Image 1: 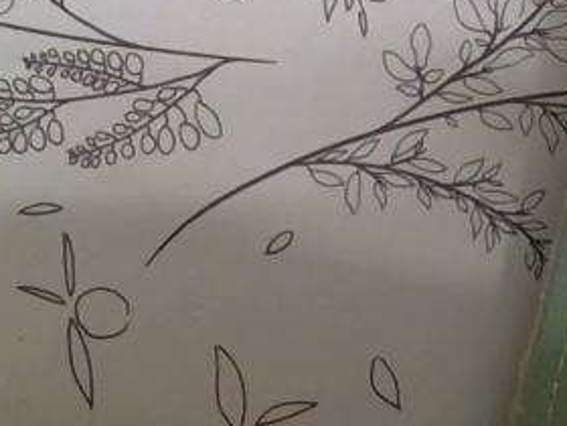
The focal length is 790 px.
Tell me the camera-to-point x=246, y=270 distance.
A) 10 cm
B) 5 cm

A

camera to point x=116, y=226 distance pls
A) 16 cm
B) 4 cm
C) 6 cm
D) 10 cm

D

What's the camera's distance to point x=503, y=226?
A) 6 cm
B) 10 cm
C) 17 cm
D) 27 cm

B

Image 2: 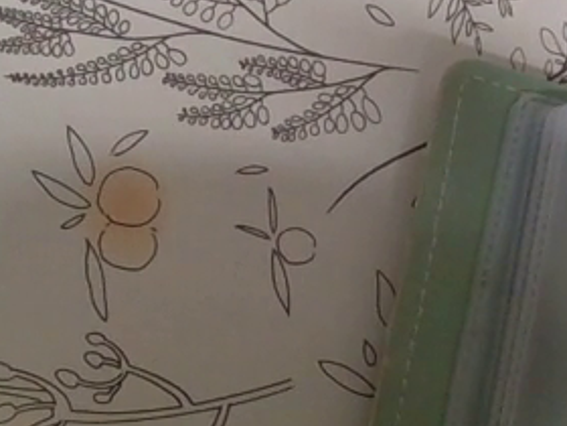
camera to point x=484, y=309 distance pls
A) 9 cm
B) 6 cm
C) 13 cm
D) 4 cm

C

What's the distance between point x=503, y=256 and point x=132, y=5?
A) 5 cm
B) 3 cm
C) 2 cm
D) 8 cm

D

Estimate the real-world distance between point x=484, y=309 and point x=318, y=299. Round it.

3 cm

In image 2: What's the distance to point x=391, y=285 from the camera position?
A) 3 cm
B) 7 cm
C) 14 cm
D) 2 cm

C

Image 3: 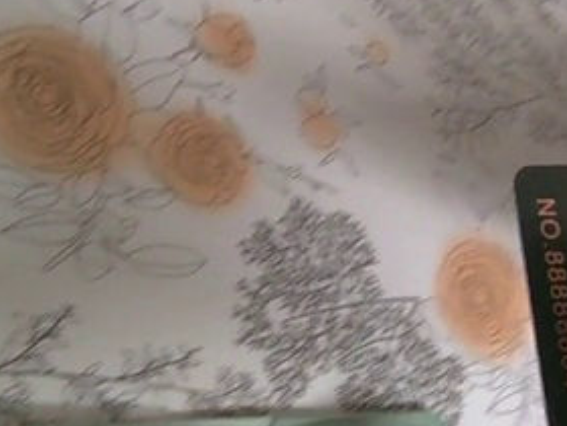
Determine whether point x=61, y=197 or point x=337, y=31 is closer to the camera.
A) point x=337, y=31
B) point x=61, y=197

B

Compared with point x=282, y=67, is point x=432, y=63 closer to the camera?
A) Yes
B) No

B

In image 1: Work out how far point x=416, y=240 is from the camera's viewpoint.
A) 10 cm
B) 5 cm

A

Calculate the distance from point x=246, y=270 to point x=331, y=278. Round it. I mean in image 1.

1 cm

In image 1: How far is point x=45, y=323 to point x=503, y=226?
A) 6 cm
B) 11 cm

A

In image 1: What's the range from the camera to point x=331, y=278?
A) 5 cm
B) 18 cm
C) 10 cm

C

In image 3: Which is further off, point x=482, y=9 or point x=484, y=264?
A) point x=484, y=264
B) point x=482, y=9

B

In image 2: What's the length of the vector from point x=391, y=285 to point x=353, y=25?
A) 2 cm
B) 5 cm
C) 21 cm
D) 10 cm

B

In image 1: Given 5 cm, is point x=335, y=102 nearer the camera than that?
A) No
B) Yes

A

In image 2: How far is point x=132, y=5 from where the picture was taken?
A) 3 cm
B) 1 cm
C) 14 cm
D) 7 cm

C

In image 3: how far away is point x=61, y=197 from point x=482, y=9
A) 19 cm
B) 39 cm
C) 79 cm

A

